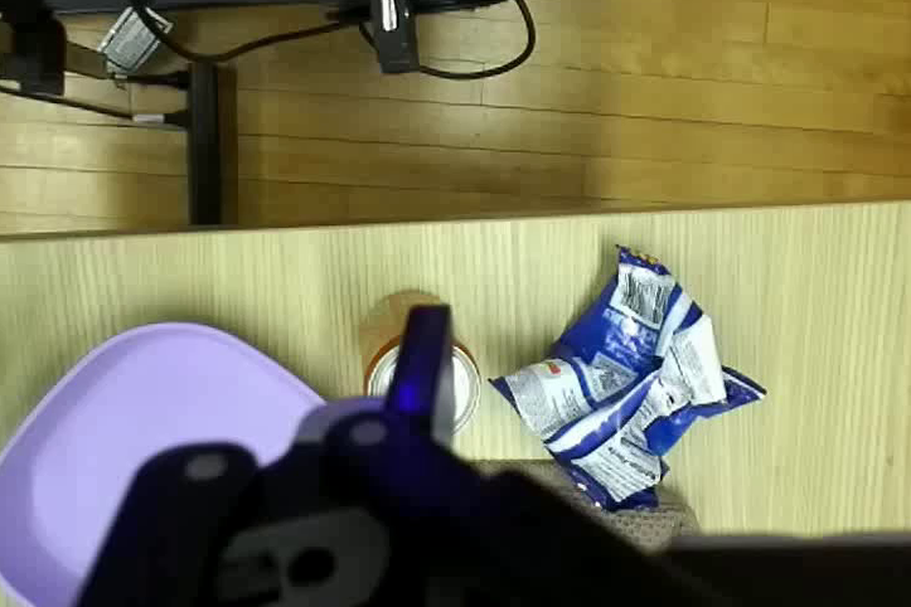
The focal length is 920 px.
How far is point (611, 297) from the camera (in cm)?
53.6
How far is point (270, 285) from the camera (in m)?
0.523
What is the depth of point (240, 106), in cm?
120.2
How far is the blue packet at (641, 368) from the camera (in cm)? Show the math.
Actual span ≈ 12.1 cm
Edge pixels: (548, 455), (703, 311)
Span in the image = √((703 − 548)² + (455 − 311)²) = 212 px
Distance = focal length × actual span ÷ span in the image = 920 × 12.1 ÷ 212 = 52.5 cm
